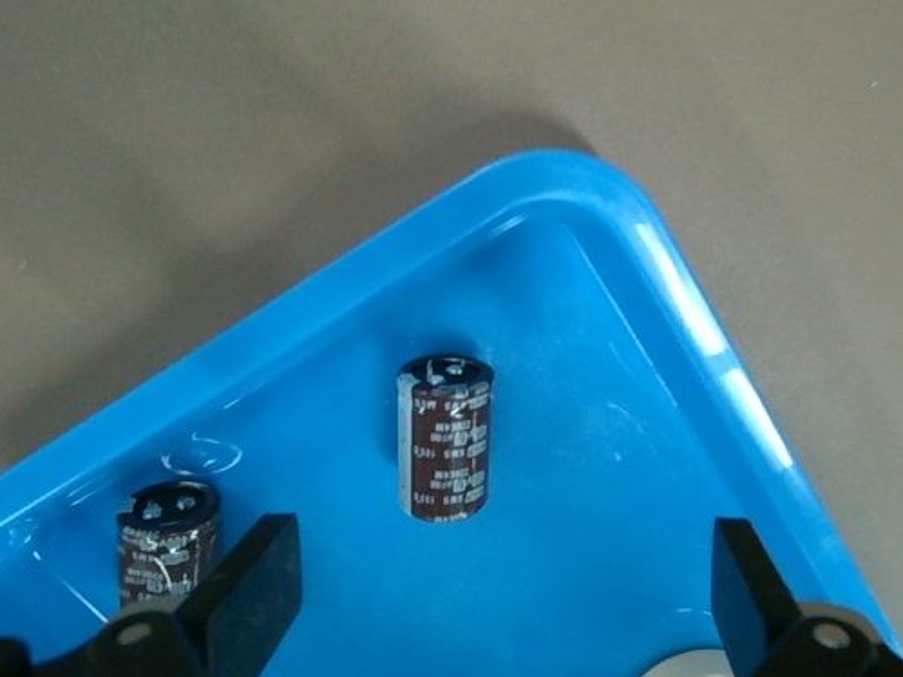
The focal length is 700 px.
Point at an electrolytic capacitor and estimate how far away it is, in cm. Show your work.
Position in the image: (446, 390)
Edge pixels: (446, 355), (446, 522)
Size in the image = 522 - 355 = 167 px
Actual size ≈ 5.2 cm
Depth = focal length * actual size / size in the image = 700 * 5.2 / 167 = 21.8 cm
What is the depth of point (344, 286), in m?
0.193
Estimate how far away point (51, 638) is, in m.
0.235
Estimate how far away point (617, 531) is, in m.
0.262
